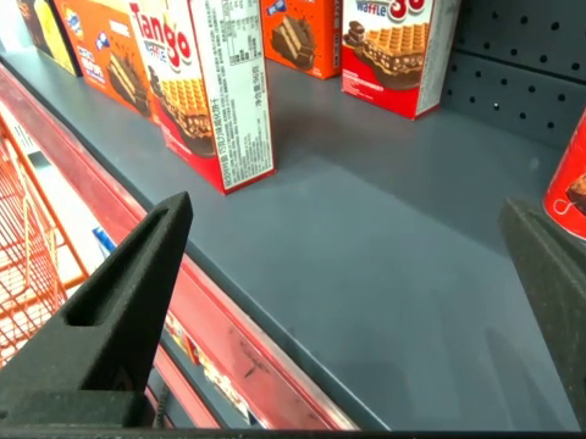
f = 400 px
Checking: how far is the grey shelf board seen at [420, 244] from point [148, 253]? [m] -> 0.209 meters
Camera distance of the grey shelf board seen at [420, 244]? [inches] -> 10.5 inches
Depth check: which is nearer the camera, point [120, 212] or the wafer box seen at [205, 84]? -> the wafer box seen at [205, 84]
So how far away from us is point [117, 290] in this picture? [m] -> 0.090 meters
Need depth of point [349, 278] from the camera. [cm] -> 24.9 centimeters
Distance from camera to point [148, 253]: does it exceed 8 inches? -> nope
